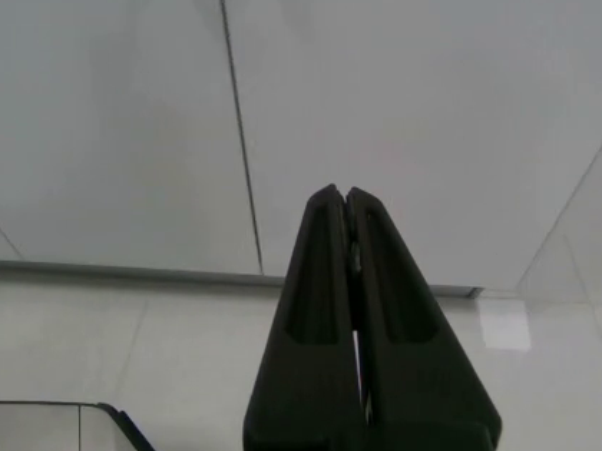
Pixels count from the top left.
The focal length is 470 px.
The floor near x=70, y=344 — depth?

779 millimetres.

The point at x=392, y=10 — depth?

390 millimetres.

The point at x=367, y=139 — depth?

496 millimetres.

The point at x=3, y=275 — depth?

872 millimetres.

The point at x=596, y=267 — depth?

828 millimetres.

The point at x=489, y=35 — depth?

401 millimetres.

